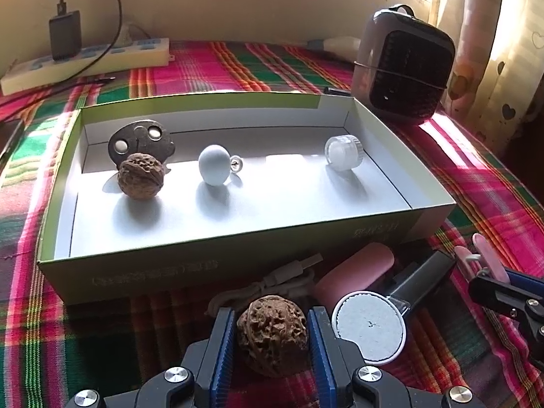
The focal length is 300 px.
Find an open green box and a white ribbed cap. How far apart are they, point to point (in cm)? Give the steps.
Open green box: pixel (222, 266), depth: about 14.0 cm
White ribbed cap: pixel (343, 153), depth: about 21.6 cm
Difference in the image plane: about 10.8 cm
Depth difference = 21.6 - 14.0 = 7.6 cm
Straight-line distance = sqrt(difference in the image plane^2 + depth difference^2) = sqrt(10.8^2 + 7.6^2) = 13.2 cm
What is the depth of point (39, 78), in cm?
27.6
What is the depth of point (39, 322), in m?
0.12
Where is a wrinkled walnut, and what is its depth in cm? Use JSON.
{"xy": [270, 334], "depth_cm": 10.3}
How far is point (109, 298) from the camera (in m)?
0.13
